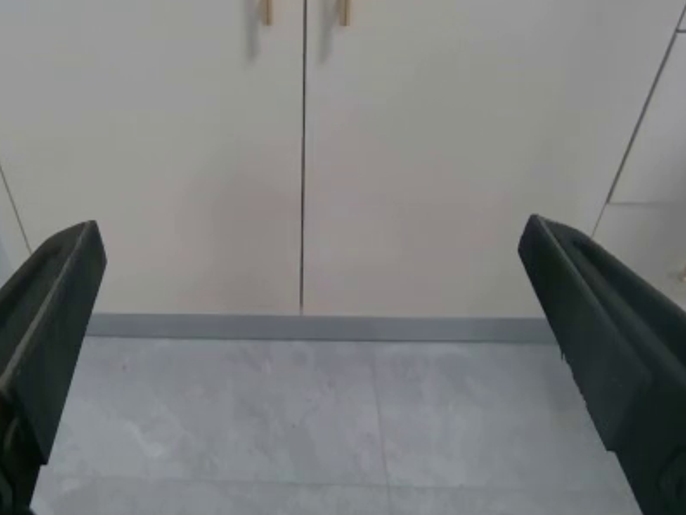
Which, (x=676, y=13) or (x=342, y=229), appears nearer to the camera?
(x=676, y=13)

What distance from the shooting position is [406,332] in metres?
1.023

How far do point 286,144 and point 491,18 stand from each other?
275 mm

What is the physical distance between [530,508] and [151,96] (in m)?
0.760

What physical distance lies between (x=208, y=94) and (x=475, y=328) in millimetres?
616

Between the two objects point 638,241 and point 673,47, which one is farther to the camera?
point 638,241

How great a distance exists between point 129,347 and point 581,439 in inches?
30.04

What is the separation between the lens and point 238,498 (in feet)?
2.602

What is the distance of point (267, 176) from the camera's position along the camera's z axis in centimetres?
75.3

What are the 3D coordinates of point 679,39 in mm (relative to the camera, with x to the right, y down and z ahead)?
(372, -244, 674)

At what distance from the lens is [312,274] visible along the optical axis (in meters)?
0.871

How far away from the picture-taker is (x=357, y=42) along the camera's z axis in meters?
0.646

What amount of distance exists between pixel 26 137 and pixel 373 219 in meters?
0.481

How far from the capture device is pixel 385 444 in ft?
2.888

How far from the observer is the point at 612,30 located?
2.169 feet

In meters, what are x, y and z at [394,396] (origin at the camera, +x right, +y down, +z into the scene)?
(0.081, 0.230, 0.950)

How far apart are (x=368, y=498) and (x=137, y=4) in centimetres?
71.2

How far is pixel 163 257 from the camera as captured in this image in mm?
837

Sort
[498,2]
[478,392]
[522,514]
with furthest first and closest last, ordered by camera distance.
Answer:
[478,392], [522,514], [498,2]

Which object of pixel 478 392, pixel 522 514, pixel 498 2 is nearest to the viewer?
pixel 498 2

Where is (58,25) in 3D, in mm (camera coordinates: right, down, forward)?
(-326, -267, 609)

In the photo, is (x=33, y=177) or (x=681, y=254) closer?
(x=33, y=177)

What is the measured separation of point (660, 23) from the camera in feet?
2.168
